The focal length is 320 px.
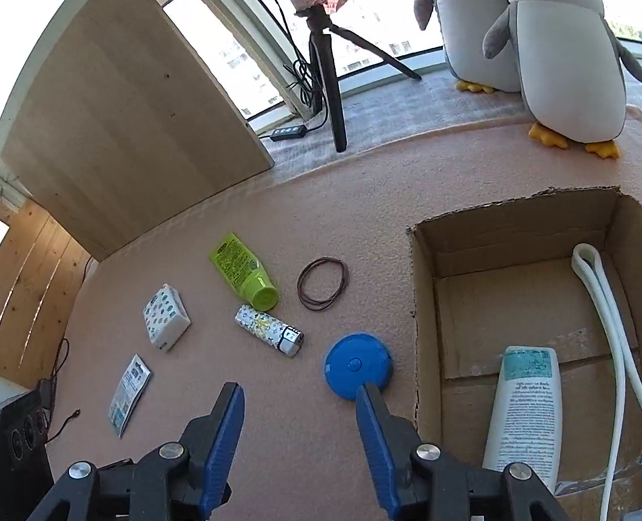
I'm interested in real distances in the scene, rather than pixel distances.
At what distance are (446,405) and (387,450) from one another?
12.9 cm

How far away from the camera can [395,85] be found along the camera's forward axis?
437 mm

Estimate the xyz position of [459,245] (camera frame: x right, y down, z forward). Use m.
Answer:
(0.094, -0.013, 0.203)

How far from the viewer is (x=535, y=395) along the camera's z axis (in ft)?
0.45

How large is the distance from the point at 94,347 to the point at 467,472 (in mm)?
610

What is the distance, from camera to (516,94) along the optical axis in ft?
1.03

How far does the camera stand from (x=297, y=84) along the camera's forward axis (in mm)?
436

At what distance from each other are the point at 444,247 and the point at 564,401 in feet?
0.43

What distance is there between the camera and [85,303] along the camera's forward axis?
23.15 inches

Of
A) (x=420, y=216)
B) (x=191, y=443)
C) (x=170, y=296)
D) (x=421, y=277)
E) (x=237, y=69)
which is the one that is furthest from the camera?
(x=237, y=69)

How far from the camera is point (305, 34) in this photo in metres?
0.39

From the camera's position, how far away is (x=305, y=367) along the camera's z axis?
248 mm

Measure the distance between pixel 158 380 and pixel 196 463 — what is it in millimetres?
317

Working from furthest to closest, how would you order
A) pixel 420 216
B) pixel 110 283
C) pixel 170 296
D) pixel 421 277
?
pixel 110 283
pixel 170 296
pixel 420 216
pixel 421 277

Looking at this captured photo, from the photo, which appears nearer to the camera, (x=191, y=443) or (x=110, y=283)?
(x=191, y=443)

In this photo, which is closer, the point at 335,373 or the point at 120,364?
the point at 335,373

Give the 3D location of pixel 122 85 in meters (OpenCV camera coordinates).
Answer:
(-0.282, -0.277, 0.354)

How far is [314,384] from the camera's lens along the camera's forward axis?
235 millimetres

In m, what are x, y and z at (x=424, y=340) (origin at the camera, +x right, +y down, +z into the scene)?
(0.058, 0.043, 0.166)

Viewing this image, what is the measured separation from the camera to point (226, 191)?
483mm

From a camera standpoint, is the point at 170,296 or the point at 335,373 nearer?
the point at 335,373

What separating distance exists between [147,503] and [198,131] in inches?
18.24

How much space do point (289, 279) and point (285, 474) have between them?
0.18 meters
